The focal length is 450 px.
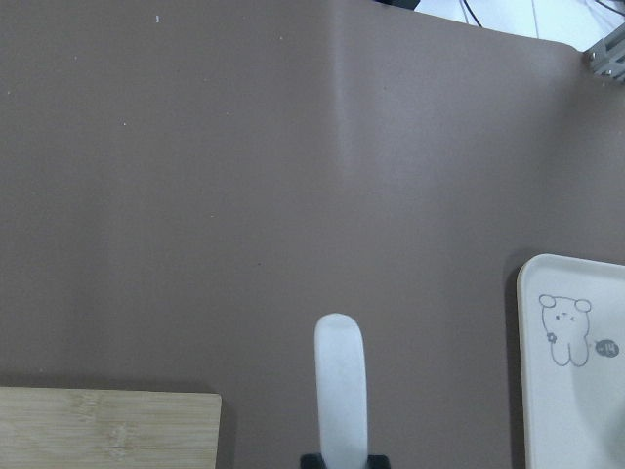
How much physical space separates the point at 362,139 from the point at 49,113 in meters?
0.259

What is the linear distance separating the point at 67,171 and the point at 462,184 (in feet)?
1.121

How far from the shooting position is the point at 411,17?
0.475 meters

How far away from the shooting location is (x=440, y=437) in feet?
1.193

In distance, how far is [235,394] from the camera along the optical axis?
0.332 m

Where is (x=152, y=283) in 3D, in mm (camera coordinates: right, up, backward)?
(-119, -35, -338)

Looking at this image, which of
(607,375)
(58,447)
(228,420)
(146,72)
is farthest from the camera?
(607,375)

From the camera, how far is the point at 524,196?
45.2 centimetres

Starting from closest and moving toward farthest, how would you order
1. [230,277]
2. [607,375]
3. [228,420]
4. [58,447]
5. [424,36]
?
[58,447] → [228,420] → [230,277] → [607,375] → [424,36]

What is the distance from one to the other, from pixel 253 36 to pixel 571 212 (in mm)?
359

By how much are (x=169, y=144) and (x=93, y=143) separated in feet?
0.186

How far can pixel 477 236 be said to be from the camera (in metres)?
0.424

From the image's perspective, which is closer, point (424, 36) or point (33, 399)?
point (33, 399)

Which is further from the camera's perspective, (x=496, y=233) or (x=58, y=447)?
(x=496, y=233)

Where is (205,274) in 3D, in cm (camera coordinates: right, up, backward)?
(-8.3, -2.8, -35.0)

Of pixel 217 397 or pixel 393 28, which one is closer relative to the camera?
pixel 217 397

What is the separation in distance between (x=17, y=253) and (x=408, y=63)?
1.256 feet

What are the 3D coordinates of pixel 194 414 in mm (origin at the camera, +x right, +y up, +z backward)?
(-80, -120, -306)

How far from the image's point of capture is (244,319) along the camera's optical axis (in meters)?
0.349

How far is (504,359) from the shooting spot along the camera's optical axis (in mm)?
397

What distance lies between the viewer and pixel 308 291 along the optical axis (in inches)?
14.47

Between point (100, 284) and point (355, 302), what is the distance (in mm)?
196

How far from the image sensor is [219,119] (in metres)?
0.387
